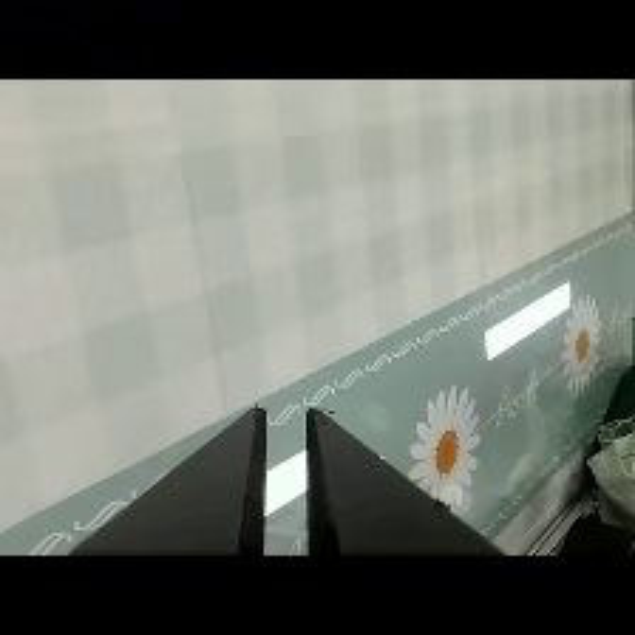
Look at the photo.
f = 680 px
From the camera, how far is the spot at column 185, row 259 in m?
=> Approx. 0.375 metres.
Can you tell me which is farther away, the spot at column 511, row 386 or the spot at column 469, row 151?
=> The spot at column 511, row 386.
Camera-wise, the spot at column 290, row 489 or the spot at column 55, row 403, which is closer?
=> The spot at column 55, row 403.
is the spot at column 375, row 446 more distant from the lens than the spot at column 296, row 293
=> Yes.
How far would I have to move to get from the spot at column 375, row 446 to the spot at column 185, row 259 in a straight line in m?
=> Approx. 0.225 metres.
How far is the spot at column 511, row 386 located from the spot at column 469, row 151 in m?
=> Approx. 0.240 metres.
